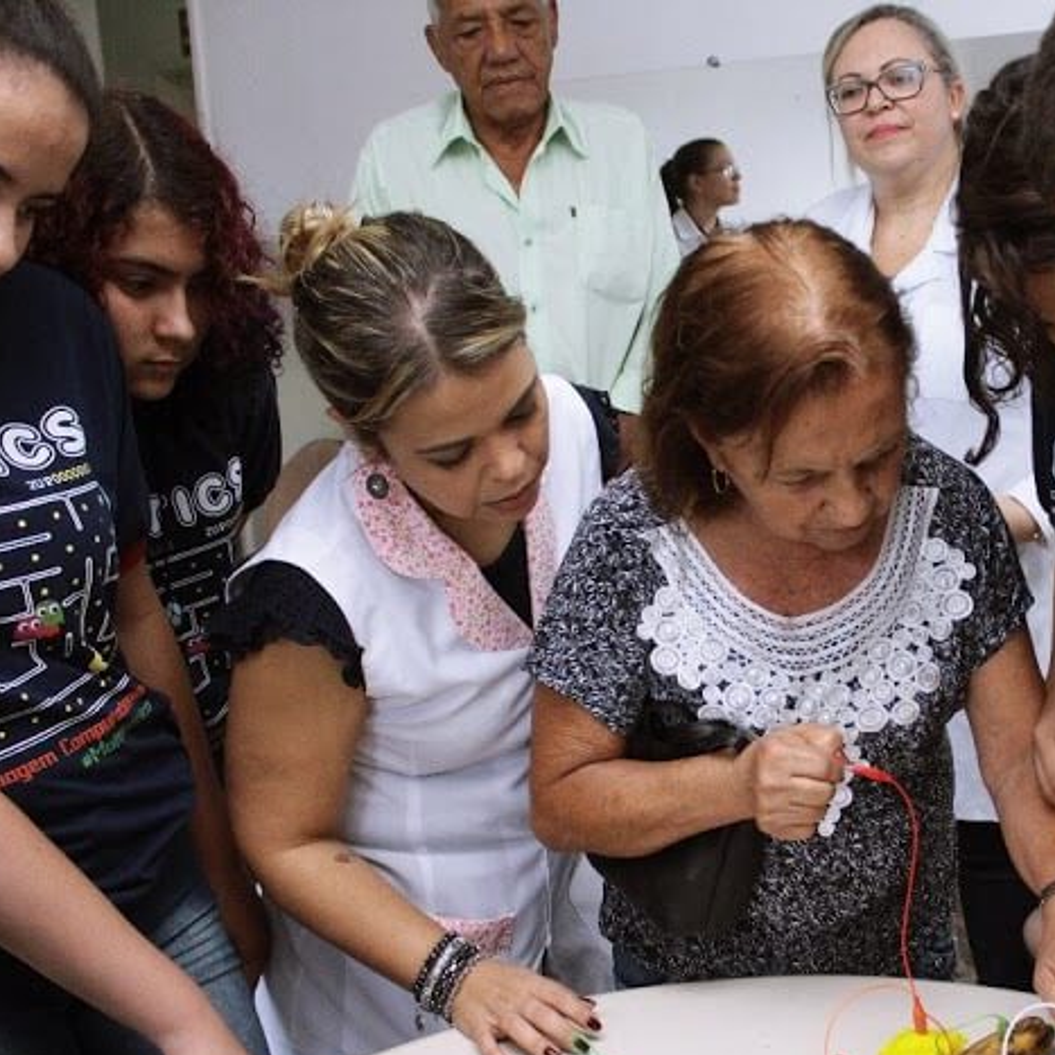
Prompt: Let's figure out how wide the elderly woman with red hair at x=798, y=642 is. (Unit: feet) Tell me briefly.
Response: About 1.3 ft across.

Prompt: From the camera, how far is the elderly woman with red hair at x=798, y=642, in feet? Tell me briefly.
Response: 5.5 ft.

